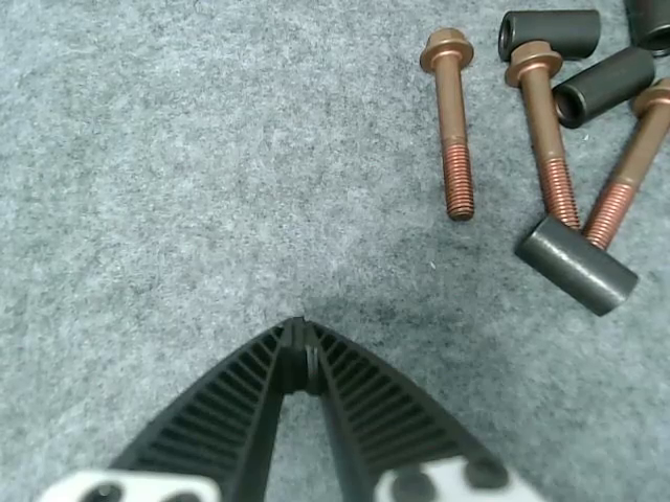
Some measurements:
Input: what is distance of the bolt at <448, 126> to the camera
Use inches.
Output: approx. 6.9 inches
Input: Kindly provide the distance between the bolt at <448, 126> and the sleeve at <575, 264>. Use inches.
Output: approx. 2.6 inches
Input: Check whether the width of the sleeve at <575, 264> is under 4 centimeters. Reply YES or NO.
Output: YES
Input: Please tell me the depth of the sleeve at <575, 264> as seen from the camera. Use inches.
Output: approx. 6.0 inches
